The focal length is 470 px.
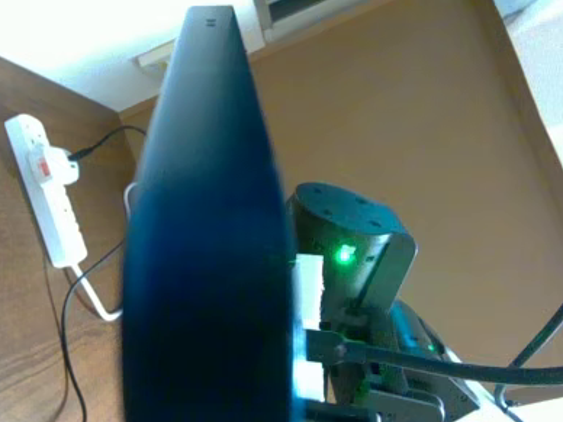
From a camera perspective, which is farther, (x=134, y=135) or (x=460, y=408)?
(x=134, y=135)

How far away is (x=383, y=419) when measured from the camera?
269 millimetres

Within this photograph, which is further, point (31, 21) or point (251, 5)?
point (251, 5)

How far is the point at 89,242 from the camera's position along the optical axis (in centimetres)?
68.6

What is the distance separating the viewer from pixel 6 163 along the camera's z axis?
54.9cm

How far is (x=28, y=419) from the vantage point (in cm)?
43.2

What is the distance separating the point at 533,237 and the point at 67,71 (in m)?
0.905

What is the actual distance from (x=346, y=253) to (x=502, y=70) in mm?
881

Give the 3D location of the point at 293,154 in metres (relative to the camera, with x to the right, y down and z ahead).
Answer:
(0.022, -0.119, 1.009)

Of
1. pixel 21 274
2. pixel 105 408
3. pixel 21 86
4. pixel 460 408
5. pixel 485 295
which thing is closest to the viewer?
pixel 105 408

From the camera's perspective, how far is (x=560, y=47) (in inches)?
85.75

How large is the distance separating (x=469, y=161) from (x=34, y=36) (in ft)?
2.648

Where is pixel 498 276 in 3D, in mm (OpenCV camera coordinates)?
(413, 127, 965)

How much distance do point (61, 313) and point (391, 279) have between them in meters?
0.446

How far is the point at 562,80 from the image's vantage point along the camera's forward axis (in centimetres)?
217.6

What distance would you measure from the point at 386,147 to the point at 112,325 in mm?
637

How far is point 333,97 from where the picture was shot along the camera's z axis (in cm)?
100.7

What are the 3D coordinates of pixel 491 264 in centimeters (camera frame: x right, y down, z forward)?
(40.0, 10.5, 96.7)

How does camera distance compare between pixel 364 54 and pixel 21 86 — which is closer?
pixel 21 86

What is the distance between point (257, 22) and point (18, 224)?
0.583 m

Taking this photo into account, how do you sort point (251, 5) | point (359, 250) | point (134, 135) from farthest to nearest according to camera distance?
point (134, 135) > point (251, 5) > point (359, 250)

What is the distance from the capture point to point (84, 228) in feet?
2.266

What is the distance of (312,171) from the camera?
39.50 inches
